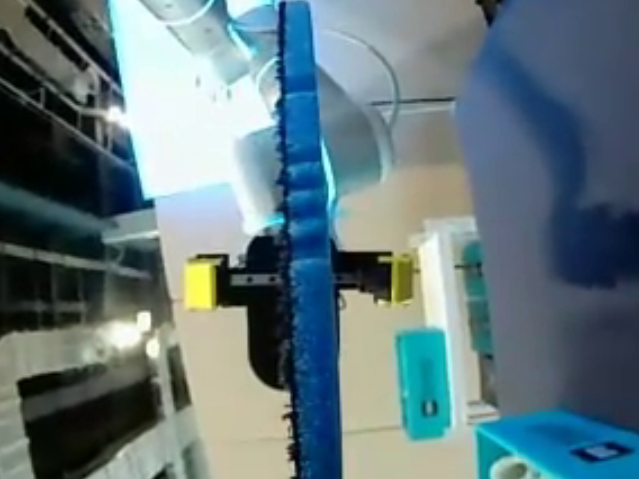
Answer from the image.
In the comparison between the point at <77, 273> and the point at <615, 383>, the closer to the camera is the point at <615, 383>.
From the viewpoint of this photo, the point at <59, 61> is 5.26 meters away.
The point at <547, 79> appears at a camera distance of 0.57 meters.
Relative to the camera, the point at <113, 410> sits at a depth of 5.96 meters.
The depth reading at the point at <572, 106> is 0.52 meters.
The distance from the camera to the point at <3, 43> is 4.22 meters.
